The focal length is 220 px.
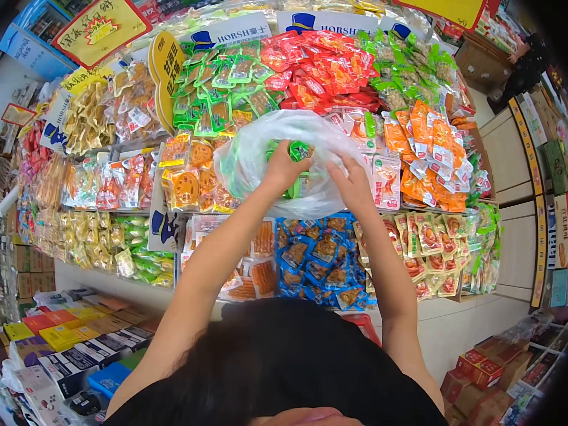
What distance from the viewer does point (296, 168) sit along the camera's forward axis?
0.40 metres

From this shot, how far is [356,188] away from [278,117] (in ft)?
0.63

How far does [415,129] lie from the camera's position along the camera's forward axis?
432mm

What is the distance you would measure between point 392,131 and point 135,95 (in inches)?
28.78

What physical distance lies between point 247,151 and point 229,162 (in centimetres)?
5.5

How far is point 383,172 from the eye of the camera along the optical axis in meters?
0.48

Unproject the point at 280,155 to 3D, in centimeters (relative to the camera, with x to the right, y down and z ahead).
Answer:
(-0.6, -10.7, 39.9)

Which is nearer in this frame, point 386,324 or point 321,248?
point 386,324

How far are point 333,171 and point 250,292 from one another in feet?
1.28

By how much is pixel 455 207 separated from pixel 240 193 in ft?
1.81

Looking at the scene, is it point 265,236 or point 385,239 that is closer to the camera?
point 385,239

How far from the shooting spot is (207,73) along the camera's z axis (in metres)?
0.46

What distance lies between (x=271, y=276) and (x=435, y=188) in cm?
49.7

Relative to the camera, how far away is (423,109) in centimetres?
43.3

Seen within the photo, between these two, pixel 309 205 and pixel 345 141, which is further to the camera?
pixel 309 205

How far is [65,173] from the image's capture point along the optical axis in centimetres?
57.1

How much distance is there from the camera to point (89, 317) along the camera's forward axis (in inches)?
37.66

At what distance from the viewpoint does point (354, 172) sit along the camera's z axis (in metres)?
0.35

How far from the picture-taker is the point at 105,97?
49.1cm

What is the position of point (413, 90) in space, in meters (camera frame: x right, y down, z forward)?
(0.357, -0.323, 0.438)

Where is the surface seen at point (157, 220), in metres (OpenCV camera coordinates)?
(-0.330, 0.018, 0.502)
